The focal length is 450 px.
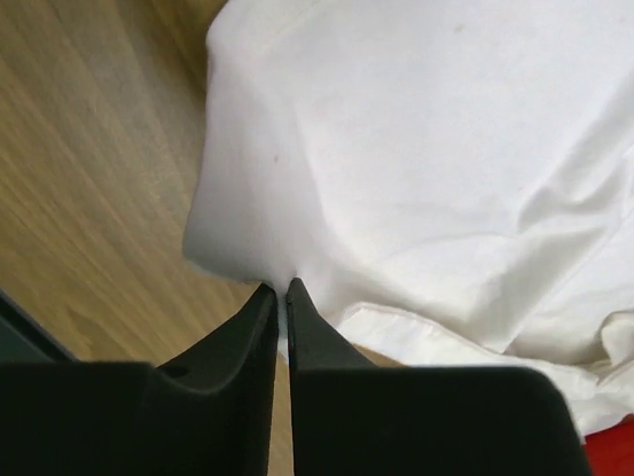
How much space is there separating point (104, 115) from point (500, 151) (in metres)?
0.169

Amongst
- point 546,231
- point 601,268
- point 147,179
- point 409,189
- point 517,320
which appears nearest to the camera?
point 147,179

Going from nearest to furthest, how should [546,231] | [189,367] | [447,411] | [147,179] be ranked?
[447,411], [189,367], [147,179], [546,231]

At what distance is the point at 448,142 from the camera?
200mm

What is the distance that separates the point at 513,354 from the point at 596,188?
0.541 ft

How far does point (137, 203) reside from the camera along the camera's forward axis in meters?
0.181

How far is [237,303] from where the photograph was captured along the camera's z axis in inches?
9.47

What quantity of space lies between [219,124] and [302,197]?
0.051m

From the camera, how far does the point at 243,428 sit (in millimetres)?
80

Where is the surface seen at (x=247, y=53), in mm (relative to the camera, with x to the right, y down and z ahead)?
(-24, -63, 152)

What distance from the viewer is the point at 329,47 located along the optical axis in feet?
0.526

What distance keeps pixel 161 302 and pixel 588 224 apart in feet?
0.738

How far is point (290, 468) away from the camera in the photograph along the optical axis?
0.411 metres

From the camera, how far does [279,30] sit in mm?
151

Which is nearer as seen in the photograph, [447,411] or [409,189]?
[447,411]

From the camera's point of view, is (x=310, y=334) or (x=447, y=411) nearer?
(x=447, y=411)

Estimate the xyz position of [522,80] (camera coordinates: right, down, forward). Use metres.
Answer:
(0.086, -0.066, 0.189)

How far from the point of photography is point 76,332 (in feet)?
0.729

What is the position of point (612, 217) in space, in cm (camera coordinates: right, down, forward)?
(15.3, -1.1, 23.6)

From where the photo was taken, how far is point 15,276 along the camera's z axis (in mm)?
189

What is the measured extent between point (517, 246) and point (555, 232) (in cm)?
2.0

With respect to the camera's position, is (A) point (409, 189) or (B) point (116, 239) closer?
(B) point (116, 239)

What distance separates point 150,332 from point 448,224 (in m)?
0.166
